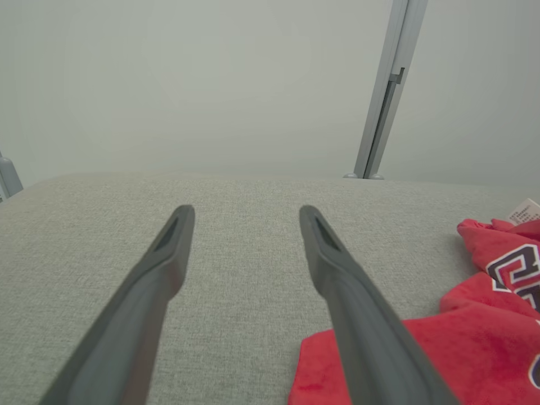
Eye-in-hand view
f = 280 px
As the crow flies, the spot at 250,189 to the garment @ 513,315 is 11.3 in.
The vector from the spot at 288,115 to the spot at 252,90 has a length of 4.0 in.
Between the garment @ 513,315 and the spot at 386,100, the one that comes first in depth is the garment @ 513,315.
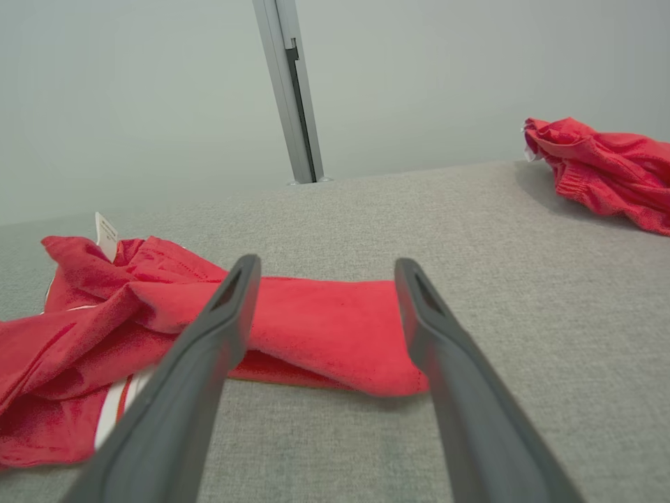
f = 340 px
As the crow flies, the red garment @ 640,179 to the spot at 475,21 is 16.7 in.
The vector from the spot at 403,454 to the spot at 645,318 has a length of 6.2 in.
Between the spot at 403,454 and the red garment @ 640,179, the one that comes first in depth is the spot at 403,454.
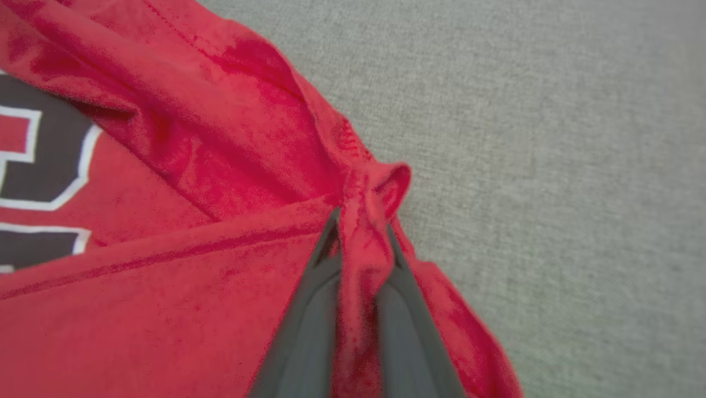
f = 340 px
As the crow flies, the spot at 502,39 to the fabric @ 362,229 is 4.3 in.
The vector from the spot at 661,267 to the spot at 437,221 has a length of 2.6 in.
